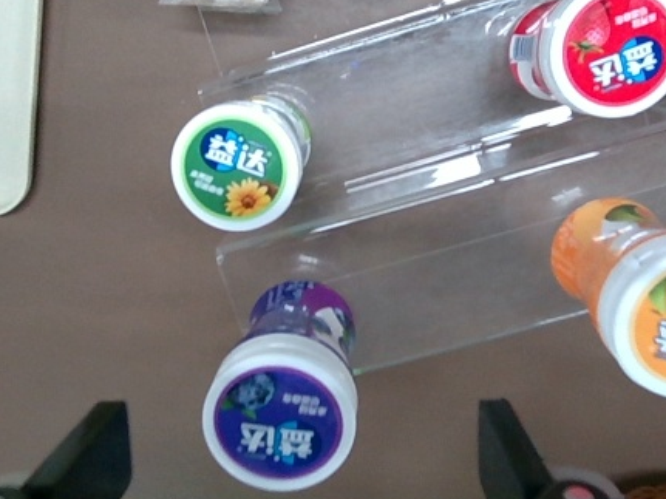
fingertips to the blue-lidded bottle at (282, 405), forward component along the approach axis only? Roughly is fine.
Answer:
48 millimetres
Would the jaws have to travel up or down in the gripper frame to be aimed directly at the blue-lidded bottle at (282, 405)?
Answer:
down
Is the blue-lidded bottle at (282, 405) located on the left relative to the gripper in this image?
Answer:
yes
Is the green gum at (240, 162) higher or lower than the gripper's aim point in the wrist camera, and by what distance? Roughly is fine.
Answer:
57 millimetres up
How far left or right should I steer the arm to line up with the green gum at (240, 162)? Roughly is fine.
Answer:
36 millimetres left
